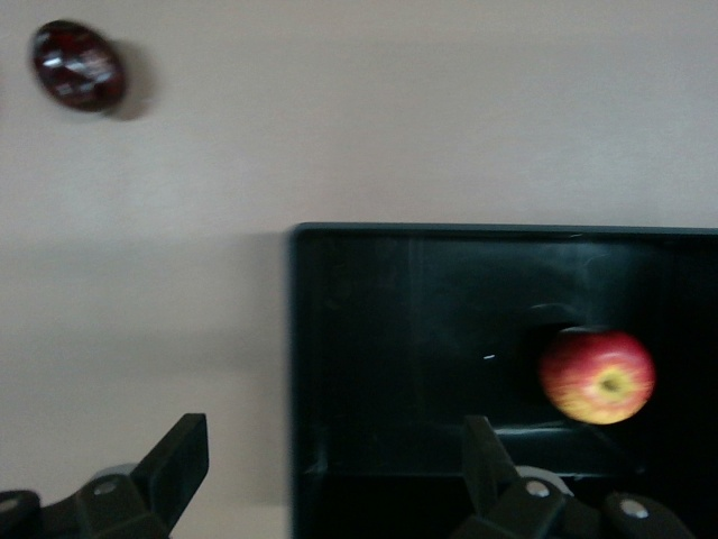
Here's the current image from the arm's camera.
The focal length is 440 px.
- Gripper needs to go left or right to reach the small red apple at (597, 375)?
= right
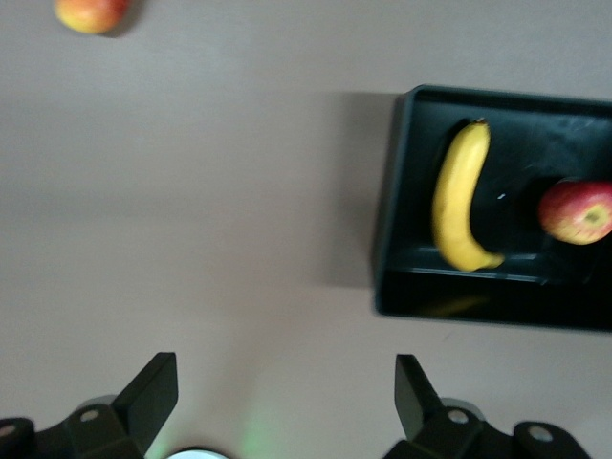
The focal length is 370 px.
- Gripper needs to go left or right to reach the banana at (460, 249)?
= right
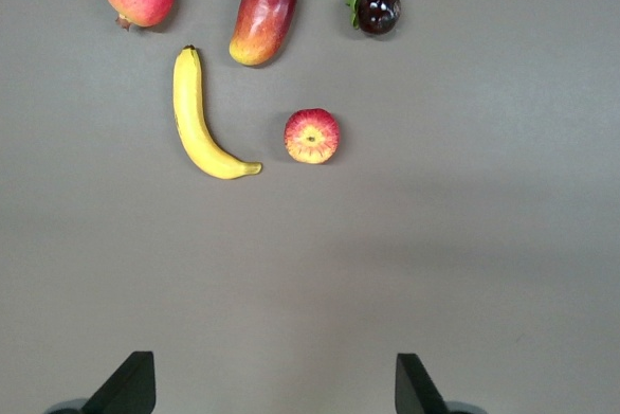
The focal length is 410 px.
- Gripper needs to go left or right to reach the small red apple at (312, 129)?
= right
